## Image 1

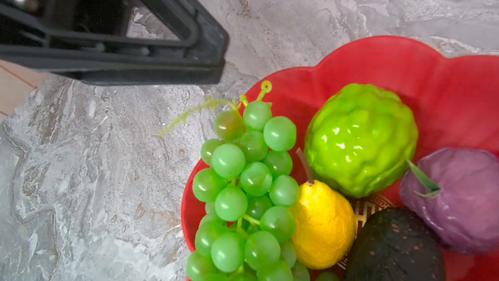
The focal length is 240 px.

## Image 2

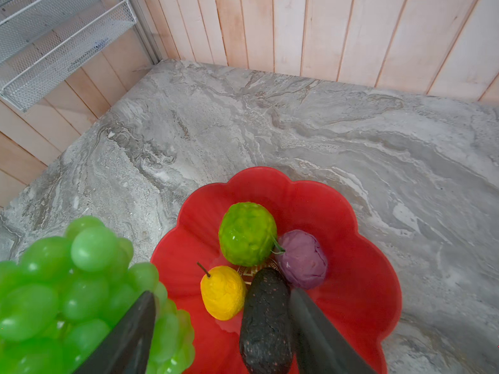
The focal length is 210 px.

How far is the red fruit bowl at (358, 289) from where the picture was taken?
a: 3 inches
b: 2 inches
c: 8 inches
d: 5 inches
c
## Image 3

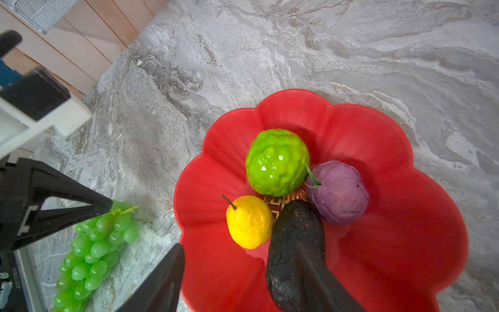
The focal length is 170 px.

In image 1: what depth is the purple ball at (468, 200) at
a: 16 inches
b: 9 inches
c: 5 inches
c
